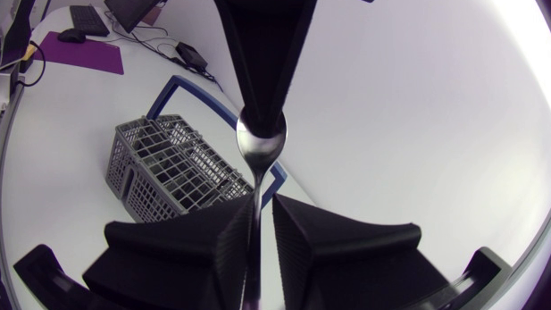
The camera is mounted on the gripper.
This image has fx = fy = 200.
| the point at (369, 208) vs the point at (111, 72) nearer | the point at (111, 72) |
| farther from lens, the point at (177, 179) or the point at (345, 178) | the point at (345, 178) |
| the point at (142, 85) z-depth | 21 inches |
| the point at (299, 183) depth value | 32 inches |
